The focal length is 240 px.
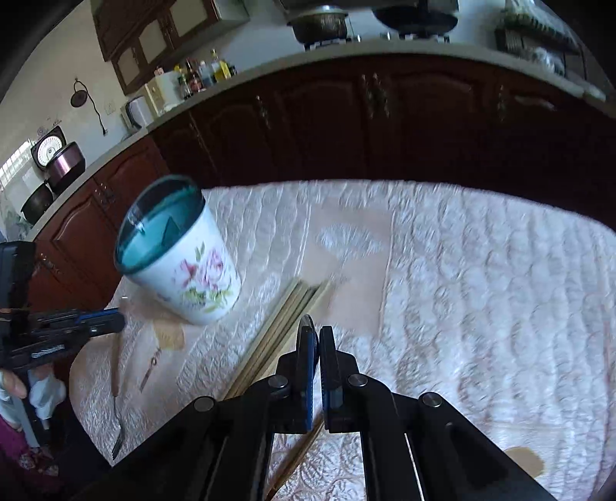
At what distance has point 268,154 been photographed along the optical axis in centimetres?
90.9

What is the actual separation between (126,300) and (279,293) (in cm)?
29.8

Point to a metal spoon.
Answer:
(308, 328)

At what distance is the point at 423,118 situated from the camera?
1.893 ft

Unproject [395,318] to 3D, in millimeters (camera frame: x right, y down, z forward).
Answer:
(77, 41, 203)

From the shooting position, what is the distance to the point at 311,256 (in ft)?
0.876

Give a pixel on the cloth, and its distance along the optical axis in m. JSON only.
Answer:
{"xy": [481, 308], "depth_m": 0.179}

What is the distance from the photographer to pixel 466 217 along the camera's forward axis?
20.6 cm

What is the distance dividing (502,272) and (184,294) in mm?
318

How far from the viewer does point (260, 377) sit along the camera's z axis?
19.3 cm

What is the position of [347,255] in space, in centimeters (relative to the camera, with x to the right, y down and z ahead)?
(4.0, -2.0, 25.4)

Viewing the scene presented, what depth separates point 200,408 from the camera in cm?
6.2

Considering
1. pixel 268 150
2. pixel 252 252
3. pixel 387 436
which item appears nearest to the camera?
pixel 387 436

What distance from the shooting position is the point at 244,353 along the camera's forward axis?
0.218 meters

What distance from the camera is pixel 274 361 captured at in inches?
8.06

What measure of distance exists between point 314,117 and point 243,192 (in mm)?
592

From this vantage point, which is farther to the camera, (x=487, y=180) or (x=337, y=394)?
(x=487, y=180)

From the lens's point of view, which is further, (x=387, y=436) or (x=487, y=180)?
(x=487, y=180)

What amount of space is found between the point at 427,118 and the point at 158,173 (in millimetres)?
1362
